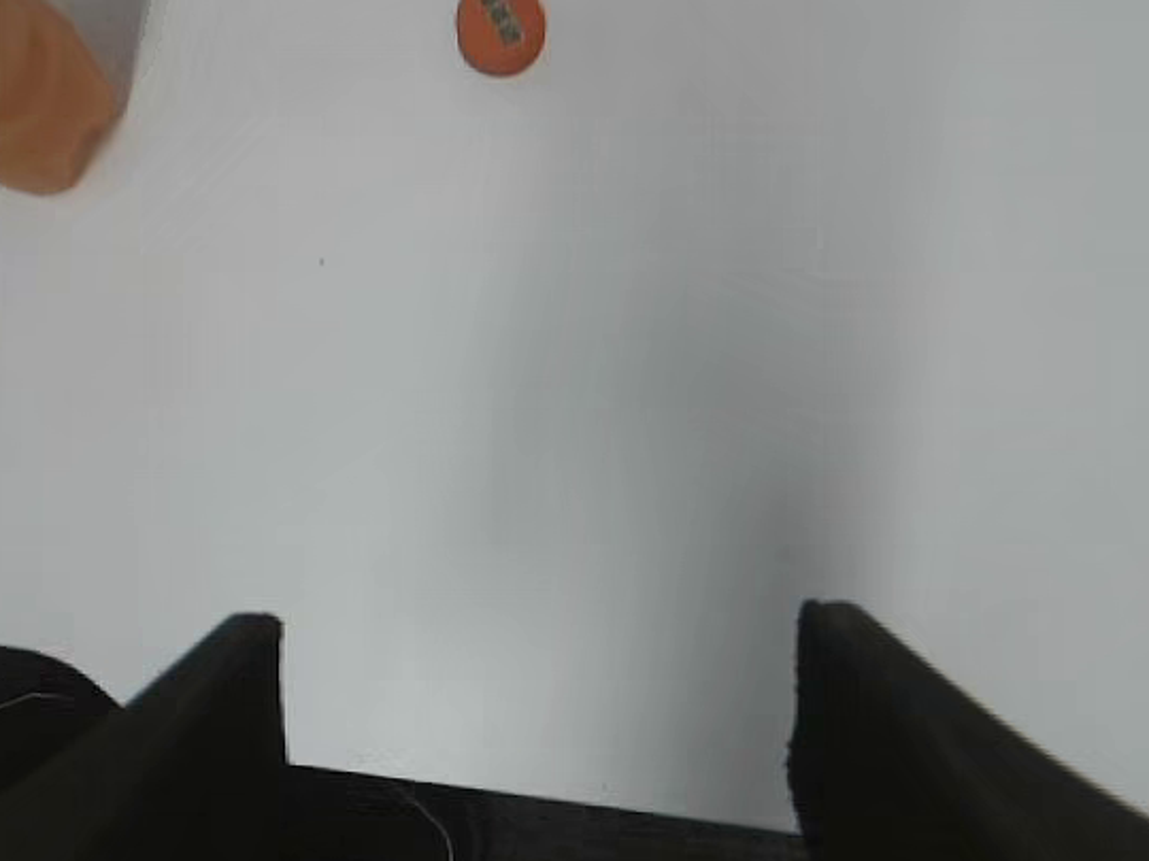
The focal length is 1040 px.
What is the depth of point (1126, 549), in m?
0.341
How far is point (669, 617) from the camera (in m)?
0.339
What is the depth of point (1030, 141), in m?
0.351
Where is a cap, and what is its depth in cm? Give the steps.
Position in the image: (503, 32)
Endpoints: (458, 39), (545, 39)
Apparent span = 545 - 458 = 87 px
True span ≈ 2.9 cm
Distance = focal length · true span / apparent span = 1040 · 2.9 / 87 = 34.7 cm
